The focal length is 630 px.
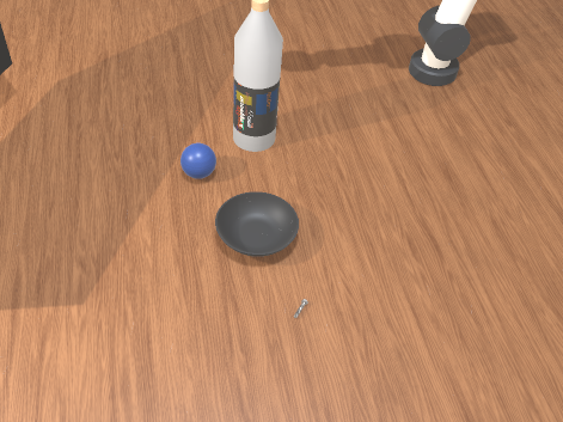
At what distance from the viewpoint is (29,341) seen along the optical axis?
95.3cm

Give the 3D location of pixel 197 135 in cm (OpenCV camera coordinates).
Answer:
(-17.4, -15.6, 130.0)

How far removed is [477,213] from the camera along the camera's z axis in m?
1.20

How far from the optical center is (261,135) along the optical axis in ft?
4.10

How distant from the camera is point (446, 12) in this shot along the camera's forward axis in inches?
53.79

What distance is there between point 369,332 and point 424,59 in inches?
28.67

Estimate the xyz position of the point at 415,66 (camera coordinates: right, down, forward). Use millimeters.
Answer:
(305, -331, 1461)

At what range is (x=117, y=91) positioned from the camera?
1383 mm

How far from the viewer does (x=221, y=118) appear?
134.1 cm

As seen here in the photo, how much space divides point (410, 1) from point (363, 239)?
0.87 m

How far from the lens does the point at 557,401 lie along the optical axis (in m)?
0.95

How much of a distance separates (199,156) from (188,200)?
0.280ft

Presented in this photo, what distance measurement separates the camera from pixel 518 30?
1652mm

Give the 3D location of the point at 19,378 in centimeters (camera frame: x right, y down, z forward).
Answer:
(-38.6, 24.7, 91.1)

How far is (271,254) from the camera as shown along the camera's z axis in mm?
1063
